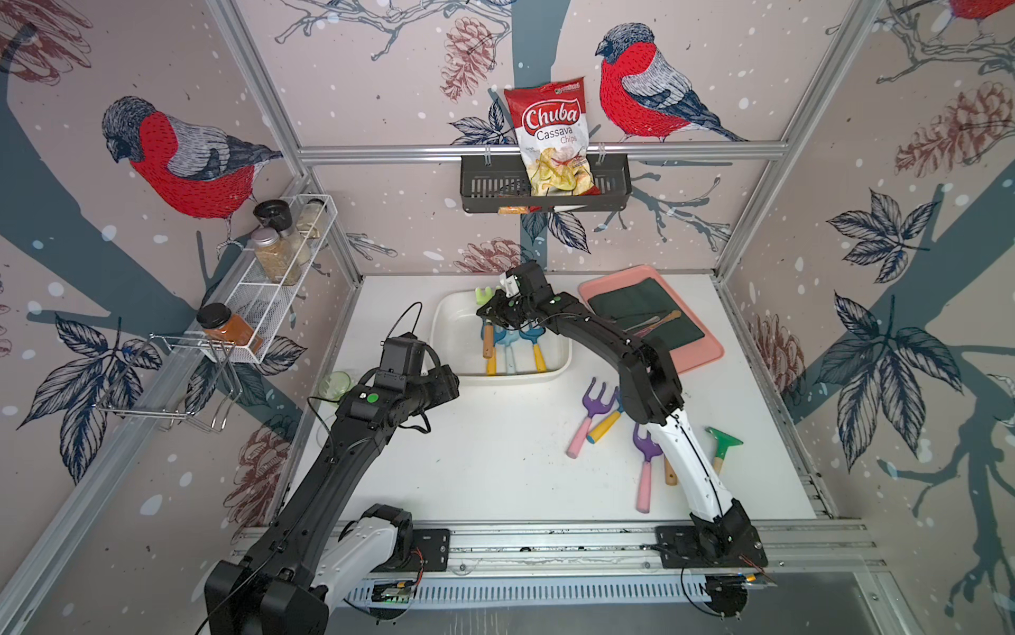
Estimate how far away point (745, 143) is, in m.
0.966
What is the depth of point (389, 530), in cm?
62.4
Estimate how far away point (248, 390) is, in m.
0.810
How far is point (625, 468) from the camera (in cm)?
85.1
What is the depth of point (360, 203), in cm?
109.4
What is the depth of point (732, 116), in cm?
91.6
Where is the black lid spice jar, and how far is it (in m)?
(277, 214), 0.744 m
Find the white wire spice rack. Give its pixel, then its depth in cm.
(279, 260), 73.5 cm
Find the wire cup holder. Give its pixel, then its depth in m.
(174, 383), 0.588 m
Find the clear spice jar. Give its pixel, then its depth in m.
(312, 217), 0.865 m
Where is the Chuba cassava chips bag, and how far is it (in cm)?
(551, 117), 82.7 cm
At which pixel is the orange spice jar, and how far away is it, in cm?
(220, 323), 60.1 cm
